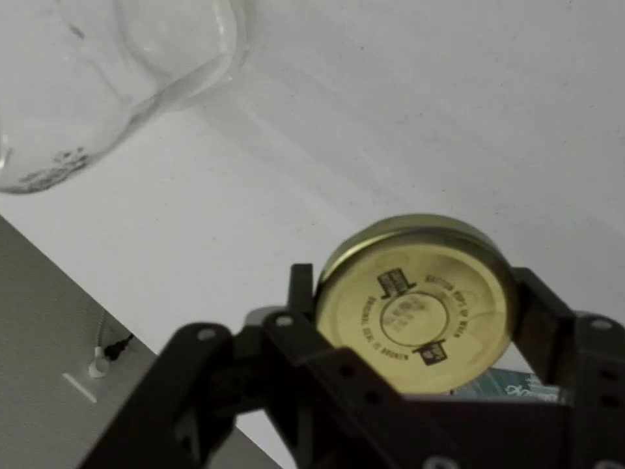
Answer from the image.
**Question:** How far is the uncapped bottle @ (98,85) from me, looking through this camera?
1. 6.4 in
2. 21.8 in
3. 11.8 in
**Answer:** 3. 11.8 in

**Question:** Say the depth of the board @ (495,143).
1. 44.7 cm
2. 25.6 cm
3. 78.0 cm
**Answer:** 2. 25.6 cm

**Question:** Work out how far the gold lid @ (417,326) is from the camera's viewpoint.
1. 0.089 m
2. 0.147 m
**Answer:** 2. 0.147 m

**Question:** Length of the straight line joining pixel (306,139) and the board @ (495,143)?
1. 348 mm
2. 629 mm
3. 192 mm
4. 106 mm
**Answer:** 4. 106 mm

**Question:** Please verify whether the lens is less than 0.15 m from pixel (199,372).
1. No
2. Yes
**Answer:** 2. Yes

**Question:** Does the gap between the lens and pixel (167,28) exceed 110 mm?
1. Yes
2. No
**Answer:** 1. Yes

